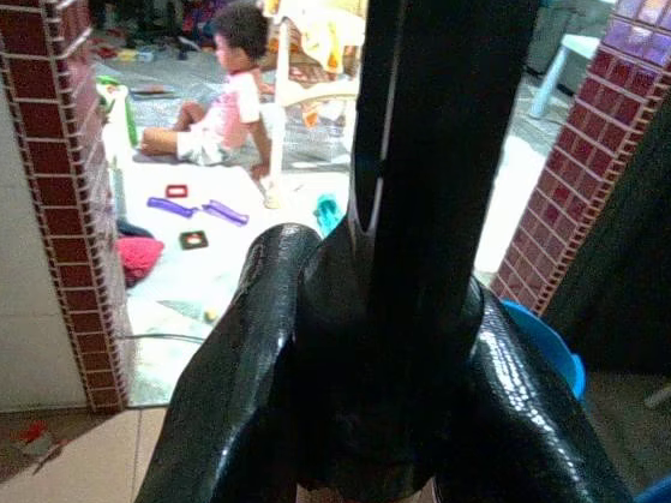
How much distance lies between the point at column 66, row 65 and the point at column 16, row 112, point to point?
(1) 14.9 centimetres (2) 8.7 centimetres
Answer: 2
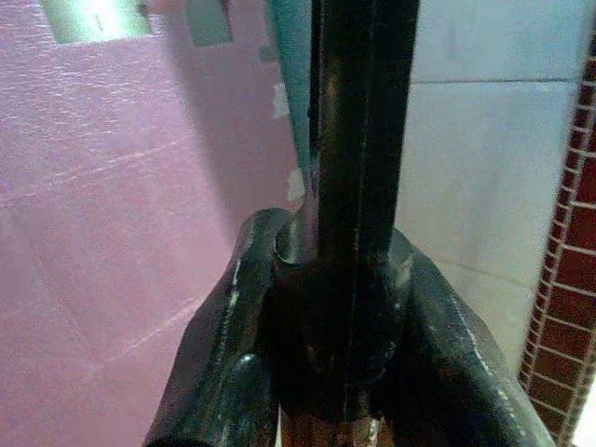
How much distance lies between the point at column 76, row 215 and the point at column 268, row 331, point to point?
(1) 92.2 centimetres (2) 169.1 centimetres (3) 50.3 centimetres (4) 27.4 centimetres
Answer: 4
